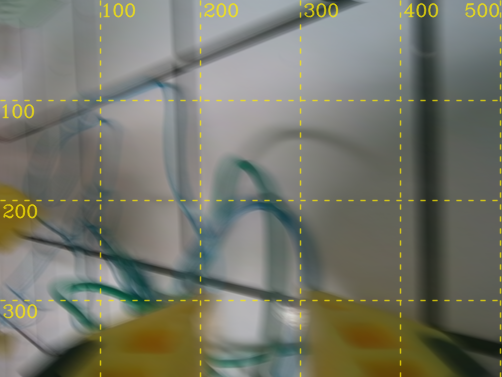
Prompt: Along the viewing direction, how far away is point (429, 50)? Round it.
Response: 3 inches

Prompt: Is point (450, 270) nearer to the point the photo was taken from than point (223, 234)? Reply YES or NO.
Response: YES

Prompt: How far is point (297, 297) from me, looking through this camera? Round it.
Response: 4 inches

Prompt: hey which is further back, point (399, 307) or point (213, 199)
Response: Point (213, 199)

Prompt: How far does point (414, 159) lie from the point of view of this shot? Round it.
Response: 3 inches

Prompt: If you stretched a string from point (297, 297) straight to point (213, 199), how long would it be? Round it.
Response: 2 inches

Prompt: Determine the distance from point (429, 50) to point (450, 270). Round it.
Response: 2 inches

